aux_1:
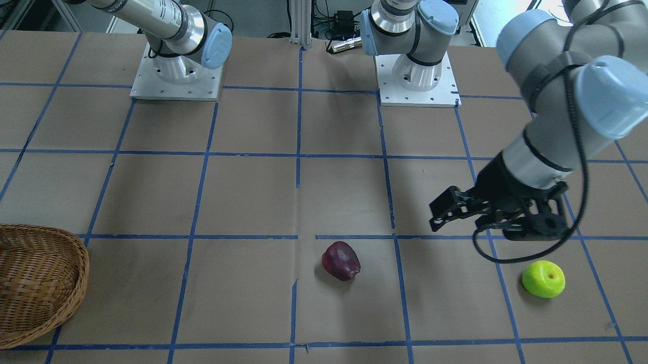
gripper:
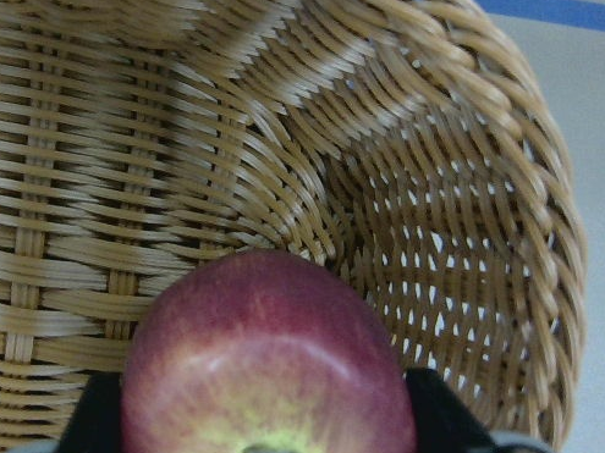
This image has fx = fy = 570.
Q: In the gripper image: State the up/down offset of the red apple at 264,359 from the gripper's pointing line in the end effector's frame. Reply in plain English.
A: 0.9 inches up in the tool frame.
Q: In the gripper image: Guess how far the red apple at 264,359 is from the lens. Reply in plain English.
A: Close to 5.0 inches.
